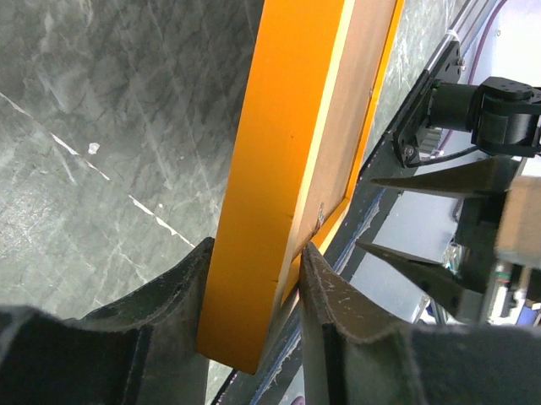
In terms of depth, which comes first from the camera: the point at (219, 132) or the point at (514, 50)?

point at (219, 132)

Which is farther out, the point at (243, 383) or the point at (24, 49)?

point at (243, 383)

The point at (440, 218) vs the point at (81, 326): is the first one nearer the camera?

No.

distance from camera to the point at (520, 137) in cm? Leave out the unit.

43.0

